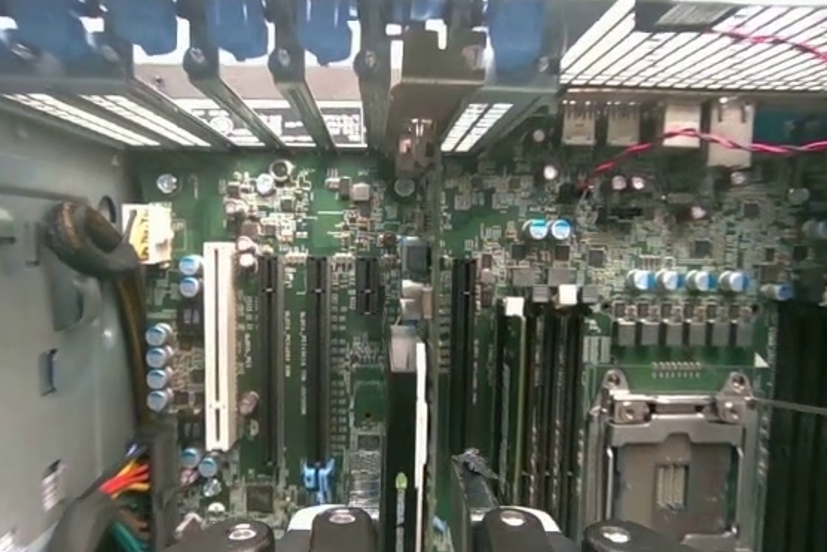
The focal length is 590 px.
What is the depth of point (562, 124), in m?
0.235
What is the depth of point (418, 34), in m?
0.132
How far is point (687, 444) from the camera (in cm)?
25.6
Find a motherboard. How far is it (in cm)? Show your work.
Position in the image: (577, 308)
Opposite edges: (147, 379), (777, 328)
Apparent size = sqrt((777 - 147)^2 + (379 - 328)^2) = 632 px
True size ≈ 27.3 cm
Distance = focal length * true size / apparent size = 590 * 27.3 / 632 = 25.5 cm
